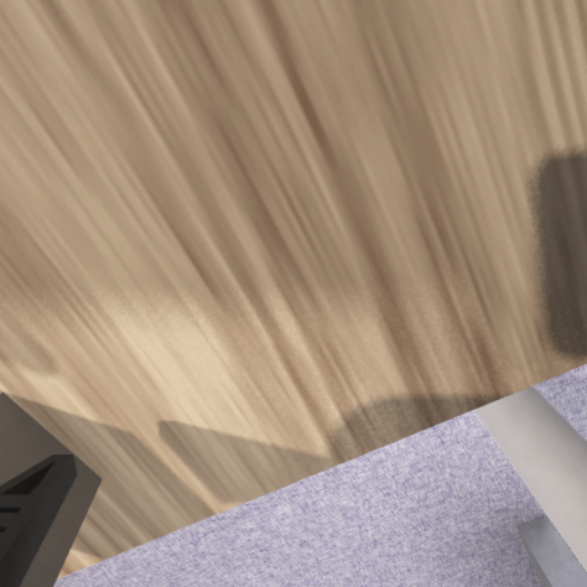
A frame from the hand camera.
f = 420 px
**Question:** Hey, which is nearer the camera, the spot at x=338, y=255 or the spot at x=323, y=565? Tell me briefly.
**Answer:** Closer: the spot at x=338, y=255

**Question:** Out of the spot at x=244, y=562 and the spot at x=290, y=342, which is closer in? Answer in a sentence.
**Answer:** The spot at x=290, y=342 is the nearer one.

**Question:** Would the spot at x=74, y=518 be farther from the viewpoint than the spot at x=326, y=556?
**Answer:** no

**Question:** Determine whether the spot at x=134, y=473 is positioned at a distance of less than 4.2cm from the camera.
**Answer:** no

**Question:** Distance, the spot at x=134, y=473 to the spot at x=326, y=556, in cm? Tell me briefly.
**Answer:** About 111.4cm apart.

